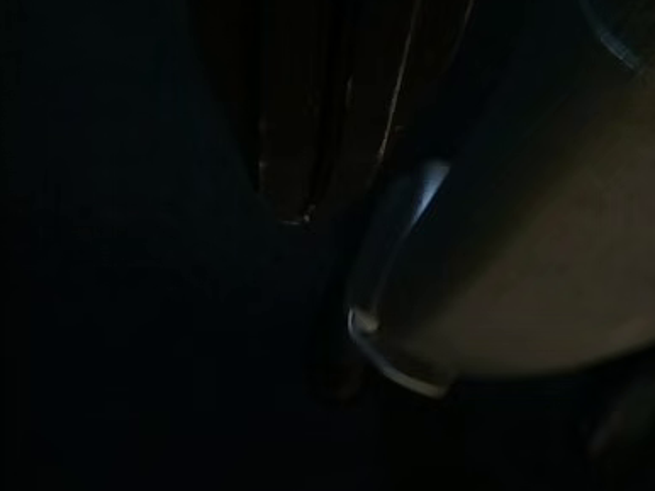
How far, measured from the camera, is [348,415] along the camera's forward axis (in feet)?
2.13

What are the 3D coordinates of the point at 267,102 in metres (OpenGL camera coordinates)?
(-0.007, 0.016, -0.077)

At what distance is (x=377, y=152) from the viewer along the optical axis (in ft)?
0.27

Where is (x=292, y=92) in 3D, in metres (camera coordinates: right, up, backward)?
(-0.004, 0.017, -0.075)

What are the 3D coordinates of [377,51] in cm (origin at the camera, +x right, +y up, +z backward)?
(0.5, 2.0, -7.1)

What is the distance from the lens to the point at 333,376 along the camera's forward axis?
65.6 cm

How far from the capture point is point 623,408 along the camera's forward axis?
65.3cm

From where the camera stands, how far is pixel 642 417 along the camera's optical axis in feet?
2.13

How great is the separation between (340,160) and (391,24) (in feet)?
0.07

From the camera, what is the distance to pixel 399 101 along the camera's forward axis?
7.6 centimetres

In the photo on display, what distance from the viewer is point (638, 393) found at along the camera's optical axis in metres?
0.65

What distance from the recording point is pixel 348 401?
653 mm

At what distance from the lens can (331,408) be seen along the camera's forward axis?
65.1 cm
